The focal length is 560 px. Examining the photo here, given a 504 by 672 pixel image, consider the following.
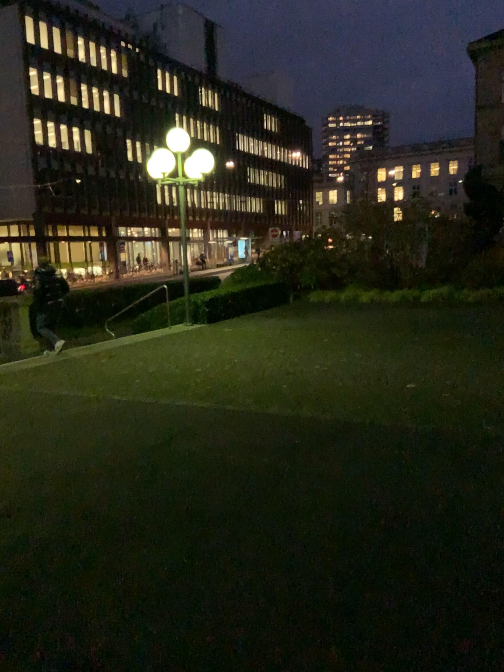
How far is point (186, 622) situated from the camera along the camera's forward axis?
95.5 inches

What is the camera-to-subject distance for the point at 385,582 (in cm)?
264

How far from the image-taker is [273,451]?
4.40m

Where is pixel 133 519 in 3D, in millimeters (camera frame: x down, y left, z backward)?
(1151, 705, -3373)

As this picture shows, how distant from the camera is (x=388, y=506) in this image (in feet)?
11.1

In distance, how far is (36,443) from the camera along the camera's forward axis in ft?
16.0

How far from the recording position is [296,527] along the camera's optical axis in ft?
10.5

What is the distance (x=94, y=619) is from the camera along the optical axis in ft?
8.10

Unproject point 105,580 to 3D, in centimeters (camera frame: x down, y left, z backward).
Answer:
(124, 72, -277)

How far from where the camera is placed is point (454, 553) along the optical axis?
2855mm

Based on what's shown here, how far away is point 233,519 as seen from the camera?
10.9ft

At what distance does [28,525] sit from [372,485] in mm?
2173

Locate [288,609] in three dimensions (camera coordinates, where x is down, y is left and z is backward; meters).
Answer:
(1.24, -0.17, -2.48)

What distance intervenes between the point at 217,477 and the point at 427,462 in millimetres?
1503
